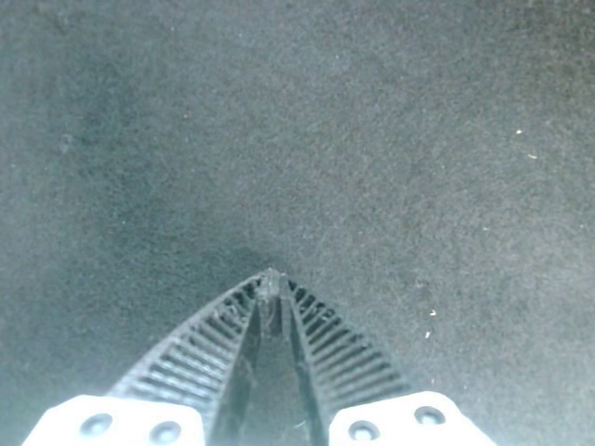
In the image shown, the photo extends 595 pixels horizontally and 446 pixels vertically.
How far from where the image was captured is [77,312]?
16.2 cm

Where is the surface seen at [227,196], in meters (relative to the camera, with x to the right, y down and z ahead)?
(-0.034, -0.011, 0.165)

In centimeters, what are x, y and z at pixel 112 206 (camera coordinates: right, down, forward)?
(-7.9, -0.7, 16.6)

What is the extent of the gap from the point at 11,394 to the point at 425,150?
18.2cm

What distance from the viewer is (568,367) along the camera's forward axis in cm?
16.6

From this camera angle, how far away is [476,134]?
0.548 ft

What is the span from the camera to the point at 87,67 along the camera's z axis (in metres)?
0.172

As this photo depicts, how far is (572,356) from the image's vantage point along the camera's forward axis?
0.166 meters

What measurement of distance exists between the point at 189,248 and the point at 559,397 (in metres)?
0.157

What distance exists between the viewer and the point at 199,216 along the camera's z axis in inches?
6.48

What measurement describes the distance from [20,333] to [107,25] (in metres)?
0.127

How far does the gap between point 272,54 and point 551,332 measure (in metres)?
0.156

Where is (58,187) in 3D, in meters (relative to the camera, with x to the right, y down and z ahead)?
(-0.101, -0.014, 0.168)

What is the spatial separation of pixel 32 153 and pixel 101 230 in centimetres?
4.3

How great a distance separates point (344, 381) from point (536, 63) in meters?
0.148

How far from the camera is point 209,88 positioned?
16.9 cm

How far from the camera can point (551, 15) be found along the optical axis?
0.167 m

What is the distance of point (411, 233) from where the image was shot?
16.6 centimetres
